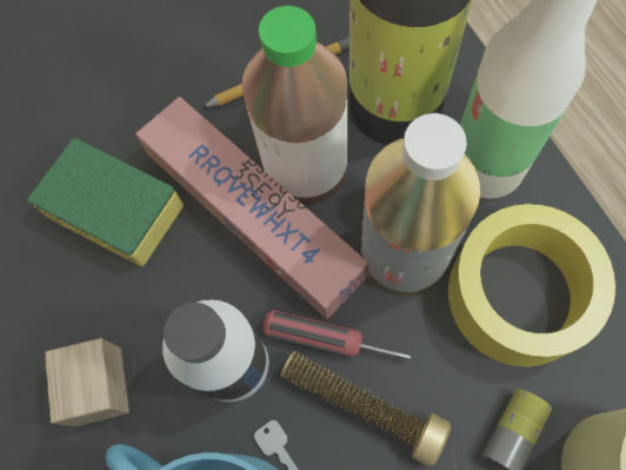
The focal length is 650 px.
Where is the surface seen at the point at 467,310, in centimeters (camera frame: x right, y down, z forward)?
(10.1, 4.9, 41.8)

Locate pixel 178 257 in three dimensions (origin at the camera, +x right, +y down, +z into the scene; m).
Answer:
(-0.099, 0.016, 0.489)

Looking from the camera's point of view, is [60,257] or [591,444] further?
[60,257]

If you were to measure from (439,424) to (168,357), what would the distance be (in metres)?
0.17

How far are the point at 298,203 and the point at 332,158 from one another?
4.2 centimetres

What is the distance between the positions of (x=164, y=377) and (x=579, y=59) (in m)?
0.34

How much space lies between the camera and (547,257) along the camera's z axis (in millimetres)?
474

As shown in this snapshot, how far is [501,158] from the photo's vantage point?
42.8 cm

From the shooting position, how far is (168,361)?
371 millimetres

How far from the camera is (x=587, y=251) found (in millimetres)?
425

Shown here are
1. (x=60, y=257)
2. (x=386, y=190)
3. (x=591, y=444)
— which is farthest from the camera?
(x=60, y=257)

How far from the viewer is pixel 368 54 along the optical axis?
0.41 m

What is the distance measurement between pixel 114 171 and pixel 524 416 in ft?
1.08

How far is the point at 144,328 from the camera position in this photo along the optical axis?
473 millimetres

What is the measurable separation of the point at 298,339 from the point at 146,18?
309 millimetres

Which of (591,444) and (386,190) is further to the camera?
(591,444)

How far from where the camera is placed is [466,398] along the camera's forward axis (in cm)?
44.4

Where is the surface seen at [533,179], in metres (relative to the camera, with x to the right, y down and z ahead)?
(0.173, -0.043, 0.495)

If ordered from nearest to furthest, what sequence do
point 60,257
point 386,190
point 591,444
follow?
point 386,190 → point 591,444 → point 60,257

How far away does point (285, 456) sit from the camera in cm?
43.6

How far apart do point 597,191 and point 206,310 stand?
0.97m

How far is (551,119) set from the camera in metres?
0.38
